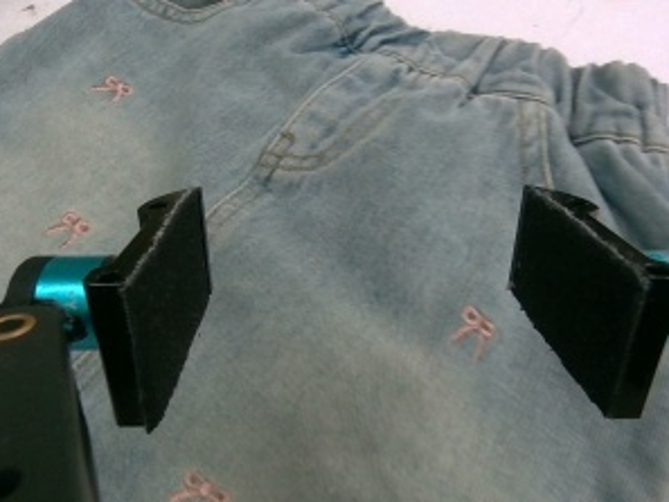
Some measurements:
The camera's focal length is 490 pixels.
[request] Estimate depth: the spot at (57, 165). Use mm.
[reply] 228 mm.
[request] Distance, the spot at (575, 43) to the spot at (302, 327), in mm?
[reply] Around 239 mm, point to point.
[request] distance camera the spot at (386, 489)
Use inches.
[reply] 5.7 in or so.
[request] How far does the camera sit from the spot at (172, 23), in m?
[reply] The camera is 0.250 m from the spot at (172, 23).
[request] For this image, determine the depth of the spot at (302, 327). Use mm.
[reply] 162 mm.
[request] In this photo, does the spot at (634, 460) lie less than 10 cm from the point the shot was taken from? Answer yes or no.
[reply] No
